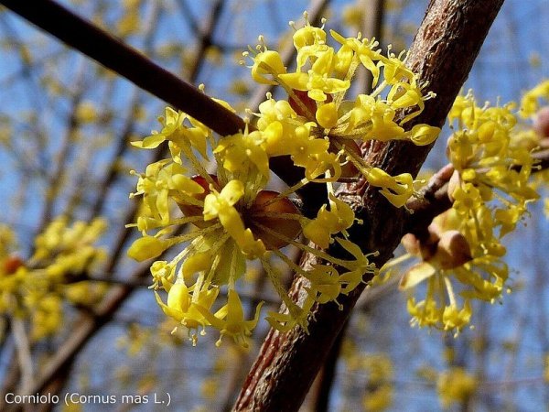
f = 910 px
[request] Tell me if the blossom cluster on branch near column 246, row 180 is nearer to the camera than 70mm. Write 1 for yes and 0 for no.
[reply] 0
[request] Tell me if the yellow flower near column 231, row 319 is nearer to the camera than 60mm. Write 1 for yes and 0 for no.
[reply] 0
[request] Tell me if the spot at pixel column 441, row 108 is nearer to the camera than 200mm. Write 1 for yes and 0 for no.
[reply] 1
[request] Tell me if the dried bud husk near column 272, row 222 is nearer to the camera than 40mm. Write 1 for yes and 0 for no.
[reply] 0
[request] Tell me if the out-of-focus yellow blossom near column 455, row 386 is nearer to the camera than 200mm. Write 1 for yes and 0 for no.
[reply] 0
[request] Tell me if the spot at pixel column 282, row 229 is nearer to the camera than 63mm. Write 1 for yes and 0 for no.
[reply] 0
